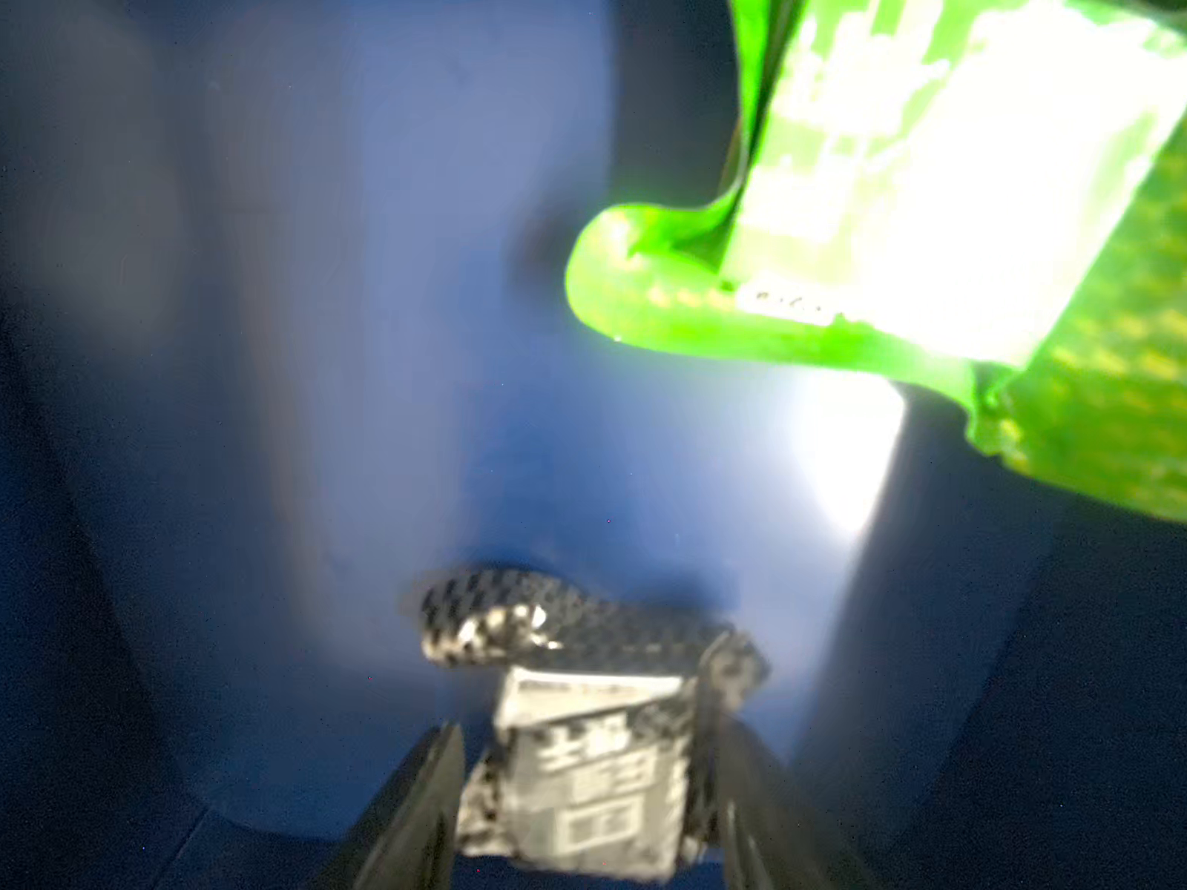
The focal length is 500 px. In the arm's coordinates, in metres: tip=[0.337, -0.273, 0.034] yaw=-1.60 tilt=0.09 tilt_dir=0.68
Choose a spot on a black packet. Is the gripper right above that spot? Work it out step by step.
Black packet: pixel (584, 785)
Where the gripper would land: (593, 736)
Error right in the picture ≈ -0.002 m
Error up in the picture ≈ -0.003 m
Picture right, in the arm's axes = (cos(yaw), sin(yaw)) = (cos(-1.60), sin(-1.60)) = (-0.029, -1.000)
Picture up, in the arm's axes = (-sin(yaw), cos(yaw)) = (1.000, -0.029)
Move = error right * picture right + error up * picture up = -0.002 * (-0.029, -1.000) + (-0.003) * (1.000, -0.029) = (-0.003, 0.002) m
Target = tip + move = (0.337, -0.273) + (-0.003, 0.002) = (0.334, -0.271) m
Distance to move = sqrt((-0.003)^2 + 0.002^2) = 0.004 m
Lined up (within 0.02 m)? 0.004 < 0.02, so yes
